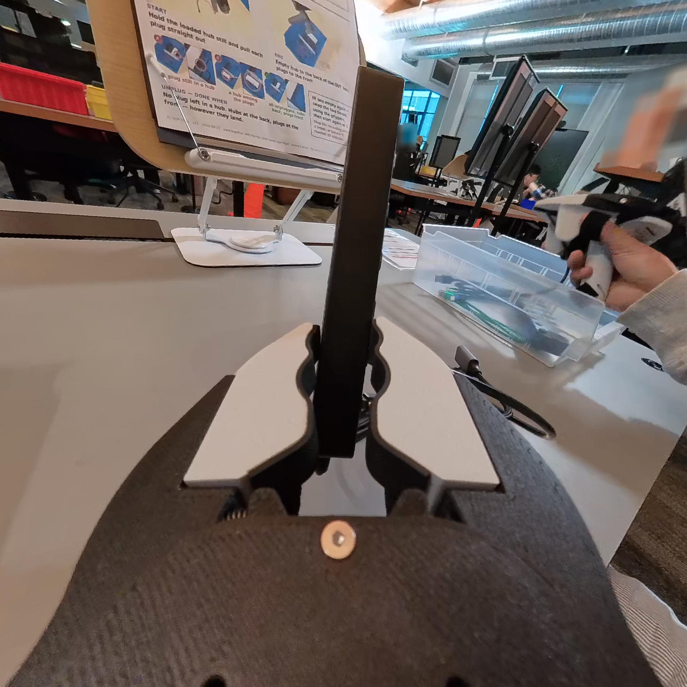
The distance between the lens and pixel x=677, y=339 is 0.307m.
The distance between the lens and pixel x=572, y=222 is 0.372m.
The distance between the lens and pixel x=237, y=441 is 0.072m.
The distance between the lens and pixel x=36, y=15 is 2.530m.
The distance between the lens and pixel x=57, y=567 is 0.131m.
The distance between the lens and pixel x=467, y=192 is 2.809m.
